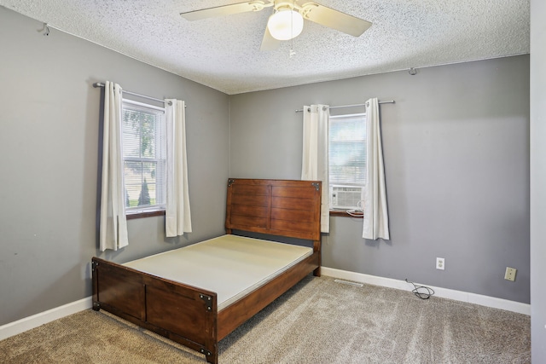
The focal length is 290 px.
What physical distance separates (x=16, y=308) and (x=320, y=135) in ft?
10.5

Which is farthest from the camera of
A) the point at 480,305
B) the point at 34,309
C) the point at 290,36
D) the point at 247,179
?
the point at 247,179

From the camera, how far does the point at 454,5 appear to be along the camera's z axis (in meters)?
1.96

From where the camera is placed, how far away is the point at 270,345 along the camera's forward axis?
2123mm

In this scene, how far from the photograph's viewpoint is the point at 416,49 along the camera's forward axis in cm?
265

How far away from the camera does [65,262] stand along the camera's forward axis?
8.02ft

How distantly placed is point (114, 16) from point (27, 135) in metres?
1.13

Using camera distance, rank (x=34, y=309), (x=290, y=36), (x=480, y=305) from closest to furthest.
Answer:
(x=290, y=36) → (x=34, y=309) → (x=480, y=305)

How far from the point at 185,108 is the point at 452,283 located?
139 inches

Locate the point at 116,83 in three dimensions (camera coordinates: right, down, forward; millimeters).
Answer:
(-1509, -954, 2777)

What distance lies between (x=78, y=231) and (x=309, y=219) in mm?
2359

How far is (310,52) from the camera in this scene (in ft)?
9.03

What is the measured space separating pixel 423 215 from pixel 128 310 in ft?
9.72

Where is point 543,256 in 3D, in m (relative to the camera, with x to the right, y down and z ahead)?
(1.37, 0.37, 1.45)

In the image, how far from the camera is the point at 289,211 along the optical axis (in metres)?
3.63

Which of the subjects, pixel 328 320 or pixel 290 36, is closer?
pixel 290 36

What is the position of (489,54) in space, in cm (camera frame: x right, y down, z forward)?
(204, -120, 272)

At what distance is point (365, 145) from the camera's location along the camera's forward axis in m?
3.36

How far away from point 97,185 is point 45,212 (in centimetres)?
45

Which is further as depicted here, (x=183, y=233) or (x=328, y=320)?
(x=183, y=233)

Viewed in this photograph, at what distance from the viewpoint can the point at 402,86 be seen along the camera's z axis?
10.4 feet

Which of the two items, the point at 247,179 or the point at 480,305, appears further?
the point at 247,179

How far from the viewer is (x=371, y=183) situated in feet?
10.3
